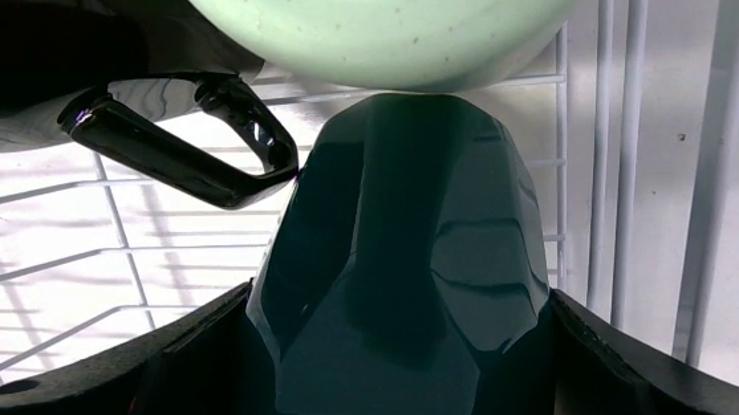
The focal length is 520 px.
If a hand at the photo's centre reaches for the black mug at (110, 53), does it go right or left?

Left

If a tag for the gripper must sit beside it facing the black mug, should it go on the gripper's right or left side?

Left

